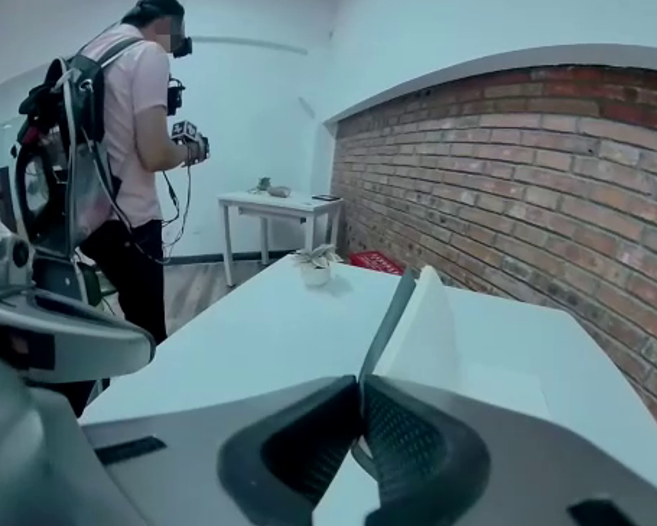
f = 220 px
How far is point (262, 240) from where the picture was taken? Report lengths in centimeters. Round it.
About 219 cm
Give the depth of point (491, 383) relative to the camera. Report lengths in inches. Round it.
About 8 in
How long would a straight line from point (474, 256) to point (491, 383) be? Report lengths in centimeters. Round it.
About 60 cm
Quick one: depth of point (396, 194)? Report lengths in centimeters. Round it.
About 114 cm
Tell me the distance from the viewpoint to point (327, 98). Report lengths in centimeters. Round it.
About 175 cm
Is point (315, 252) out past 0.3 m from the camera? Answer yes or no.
Yes
